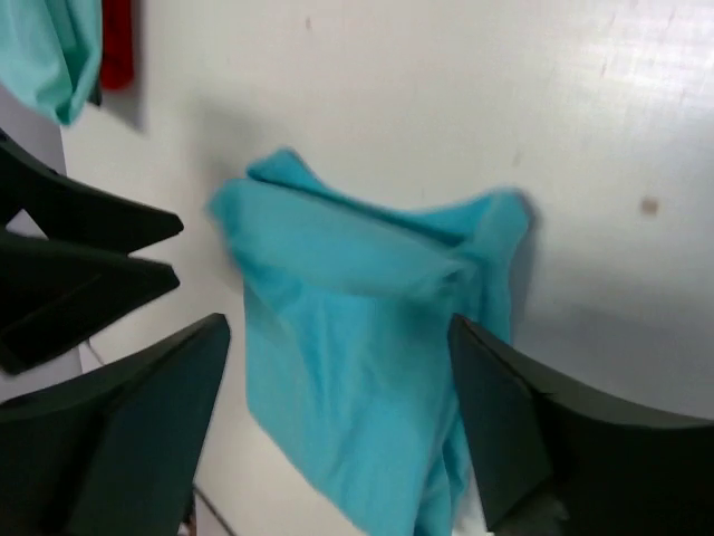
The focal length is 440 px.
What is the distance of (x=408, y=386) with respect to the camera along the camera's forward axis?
21.8 centimetres

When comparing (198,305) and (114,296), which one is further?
(198,305)

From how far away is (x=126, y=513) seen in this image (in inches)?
3.23

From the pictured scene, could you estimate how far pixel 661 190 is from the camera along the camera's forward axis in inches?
6.27

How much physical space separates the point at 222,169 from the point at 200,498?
43.7 cm

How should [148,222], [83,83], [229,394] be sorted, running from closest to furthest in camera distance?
1. [148,222]
2. [83,83]
3. [229,394]

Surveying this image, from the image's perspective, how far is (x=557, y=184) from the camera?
18.4 centimetres

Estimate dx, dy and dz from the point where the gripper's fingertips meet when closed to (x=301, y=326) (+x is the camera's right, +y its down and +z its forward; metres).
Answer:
(-0.028, 0.016, 0.122)

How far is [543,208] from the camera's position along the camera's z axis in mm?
189

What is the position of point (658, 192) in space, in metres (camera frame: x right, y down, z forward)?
(0.112, -0.030, 0.160)

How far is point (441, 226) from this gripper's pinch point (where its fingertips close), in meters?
0.099

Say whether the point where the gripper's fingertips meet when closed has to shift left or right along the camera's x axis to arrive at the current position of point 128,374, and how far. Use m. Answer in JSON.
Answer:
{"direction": "left", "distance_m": 0.041}

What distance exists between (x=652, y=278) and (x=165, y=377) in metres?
0.174

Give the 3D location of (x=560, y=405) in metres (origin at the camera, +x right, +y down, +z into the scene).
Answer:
(0.034, 0.022, 0.074)

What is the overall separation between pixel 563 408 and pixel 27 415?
0.269 ft

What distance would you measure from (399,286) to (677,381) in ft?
0.387

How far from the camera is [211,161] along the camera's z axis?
1.188ft

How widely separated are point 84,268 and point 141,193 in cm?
28.8

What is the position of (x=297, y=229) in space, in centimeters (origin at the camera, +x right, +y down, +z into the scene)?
(-3.6, -2.7, 25.9)

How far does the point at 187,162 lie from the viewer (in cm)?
38.8

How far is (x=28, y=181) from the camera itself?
25.3 cm

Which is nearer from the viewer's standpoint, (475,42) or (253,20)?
(475,42)

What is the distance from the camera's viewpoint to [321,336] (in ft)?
0.859

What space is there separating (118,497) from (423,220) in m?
0.185

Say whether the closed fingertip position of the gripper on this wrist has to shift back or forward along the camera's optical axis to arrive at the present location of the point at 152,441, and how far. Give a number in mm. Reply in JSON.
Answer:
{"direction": "back", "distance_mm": 58}

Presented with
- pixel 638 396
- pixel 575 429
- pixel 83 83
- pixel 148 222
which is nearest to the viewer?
pixel 575 429

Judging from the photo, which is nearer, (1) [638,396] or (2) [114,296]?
(1) [638,396]
